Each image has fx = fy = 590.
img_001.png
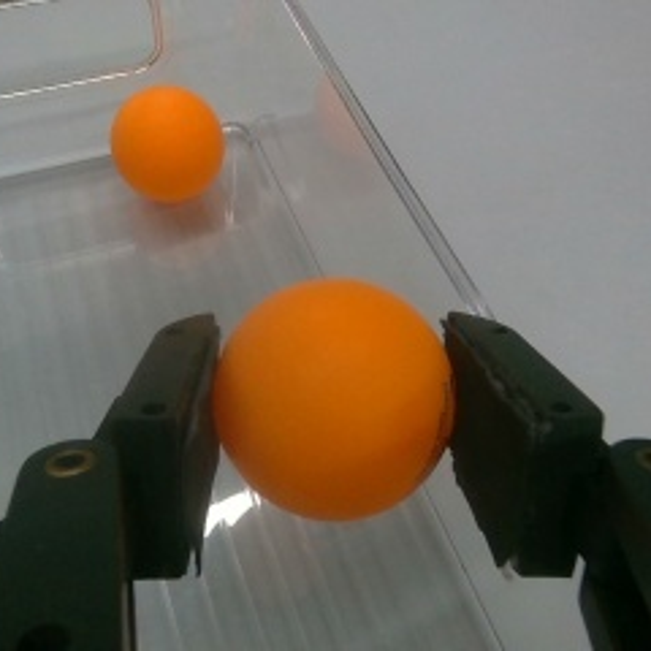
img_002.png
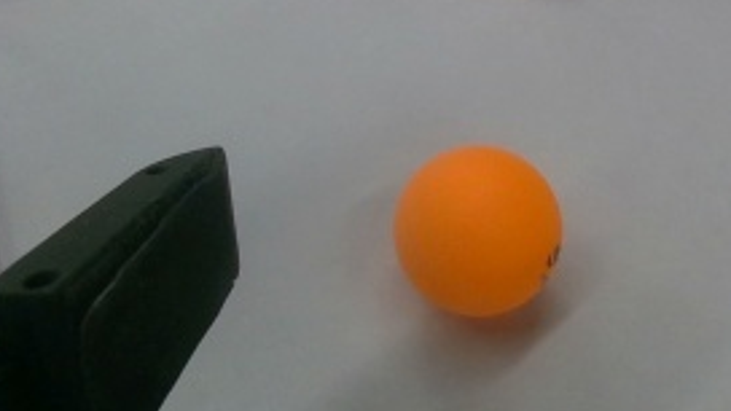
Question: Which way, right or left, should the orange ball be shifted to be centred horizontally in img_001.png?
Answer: Right.

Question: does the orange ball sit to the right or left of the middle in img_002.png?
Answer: Right.

